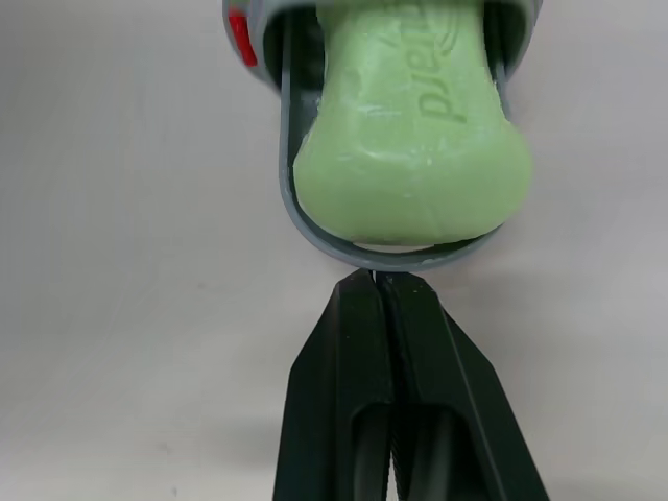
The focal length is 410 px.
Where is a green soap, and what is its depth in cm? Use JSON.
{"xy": [411, 159], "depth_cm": 7.1}
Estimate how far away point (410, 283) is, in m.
0.081
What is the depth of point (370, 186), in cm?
7.2
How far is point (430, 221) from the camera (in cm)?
7.3
